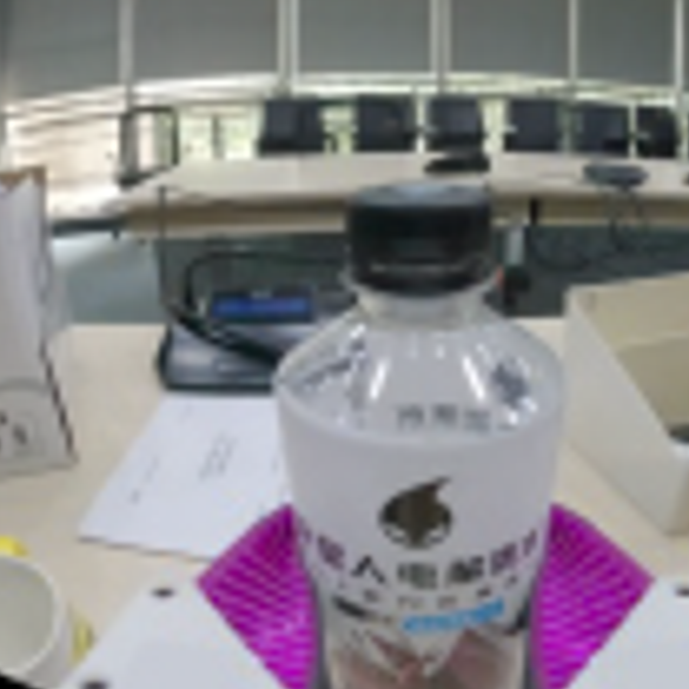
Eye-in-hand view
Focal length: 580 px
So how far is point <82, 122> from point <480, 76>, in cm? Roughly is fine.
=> 363 centimetres.
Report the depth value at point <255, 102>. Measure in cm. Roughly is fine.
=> 458 centimetres.
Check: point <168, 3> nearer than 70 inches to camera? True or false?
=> False.
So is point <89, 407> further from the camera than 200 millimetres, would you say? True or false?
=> True.
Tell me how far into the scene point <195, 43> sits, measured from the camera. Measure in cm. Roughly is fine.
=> 432 centimetres.
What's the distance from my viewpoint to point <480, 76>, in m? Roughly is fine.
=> 4.80 metres.
